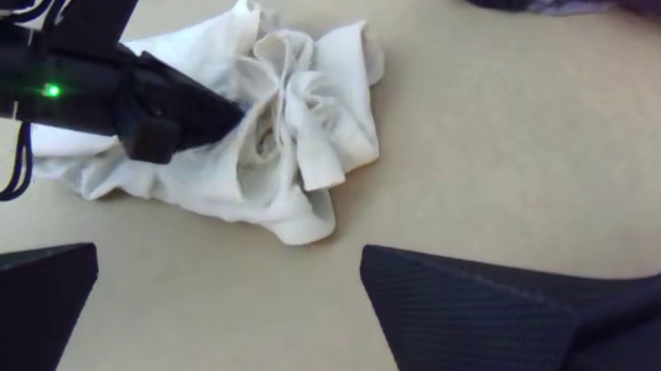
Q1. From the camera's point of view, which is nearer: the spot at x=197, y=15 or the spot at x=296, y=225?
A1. The spot at x=296, y=225.

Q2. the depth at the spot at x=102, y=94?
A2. 8.8 in.

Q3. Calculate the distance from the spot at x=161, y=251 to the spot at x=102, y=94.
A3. 4.8 in.

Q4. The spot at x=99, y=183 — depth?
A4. 12.5 in.

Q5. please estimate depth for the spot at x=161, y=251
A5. 11.3 in.

